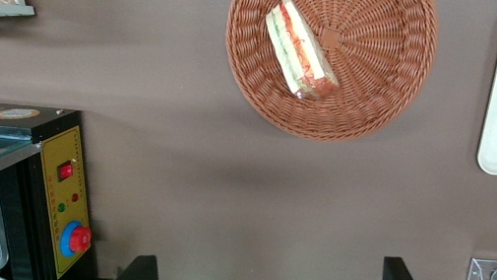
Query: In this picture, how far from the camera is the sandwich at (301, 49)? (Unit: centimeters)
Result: 49.3 cm
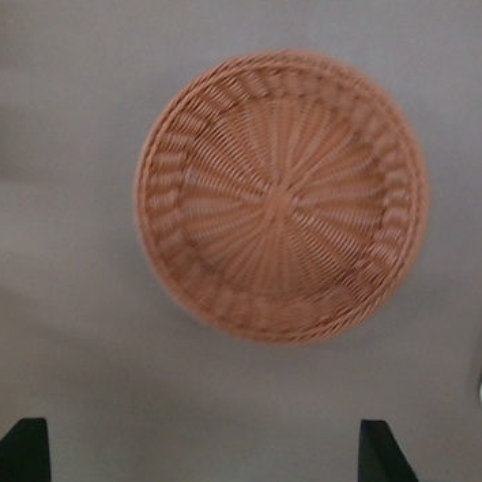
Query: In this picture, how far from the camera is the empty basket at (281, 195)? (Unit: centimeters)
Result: 56.3 cm
